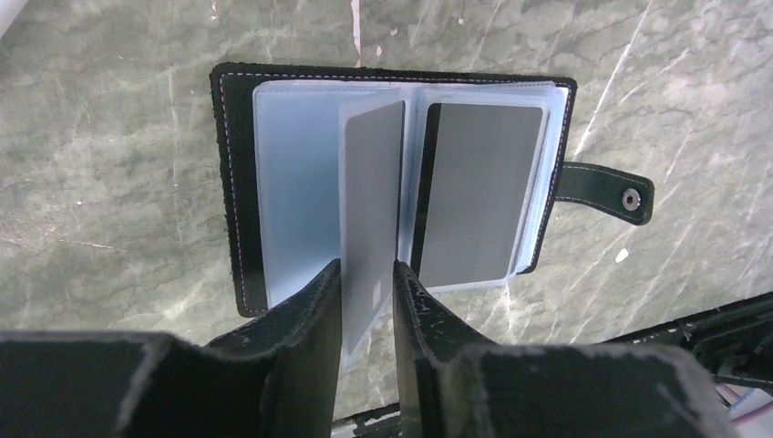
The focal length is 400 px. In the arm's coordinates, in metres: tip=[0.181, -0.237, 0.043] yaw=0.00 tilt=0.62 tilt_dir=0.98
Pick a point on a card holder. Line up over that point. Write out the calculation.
Card holder: pixel (430, 193)
Where the gripper would land: (369, 267)
Gap right in the image ≈ 0.035 m
Gap up in the image ≈ 0.020 m
Image right, in the arm's axes = (cos(yaw), sin(yaw)) = (cos(0.00), sin(0.00)) = (1.000, 0.000)
Image up, in the arm's axes = (-sin(yaw), cos(yaw)) = (0.000, 1.000)
Move = gap right · image right + gap up · image up = 0.035 · (1.000, 0.000) + 0.020 · (0.000, 1.000) = (0.035, 0.020) m
Goal = tip + move = (0.181, -0.237) + (0.035, 0.020) = (0.216, -0.217) m
Distance to move = √(0.035² + 0.020²) = 0.040 m
Lined up to begin with (within 0.02 m)? 0.040 ≥ 0.02, so no
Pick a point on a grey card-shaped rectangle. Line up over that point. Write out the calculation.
Grey card-shaped rectangle: pixel (487, 132)
Where the gripper would land: (369, 267)
Gap right in the image ≈ 0.058 m
Gap up in the image ≈ 0.045 m
Image right, in the arm's axes = (cos(yaw), sin(yaw)) = (cos(0.00), sin(0.00)) = (1.000, 0.000)
Image up, in the arm's axes = (-sin(yaw), cos(yaw)) = (0.000, 1.000)
Move = gap right · image right + gap up · image up = 0.058 · (1.000, 0.000) + 0.045 · (0.000, 1.000) = (0.058, 0.045) m
Goal = tip + move = (0.181, -0.237) + (0.058, 0.045) = (0.239, -0.192) m
Distance to move = √(0.058² + 0.045²) = 0.073 m
Lined up to begin with (within 0.02 m)? 0.073 ≥ 0.02, so no
